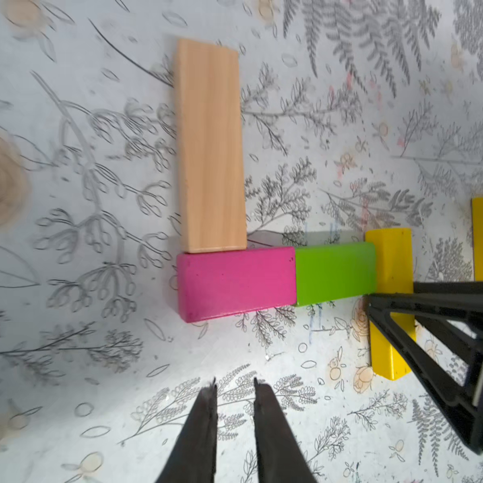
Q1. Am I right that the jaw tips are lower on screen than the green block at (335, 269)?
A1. yes

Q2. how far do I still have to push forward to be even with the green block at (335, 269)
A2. 2.7 in

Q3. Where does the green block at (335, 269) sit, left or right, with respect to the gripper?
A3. right

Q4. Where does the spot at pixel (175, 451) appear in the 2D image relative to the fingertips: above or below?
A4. below

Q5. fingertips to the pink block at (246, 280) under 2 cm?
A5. no

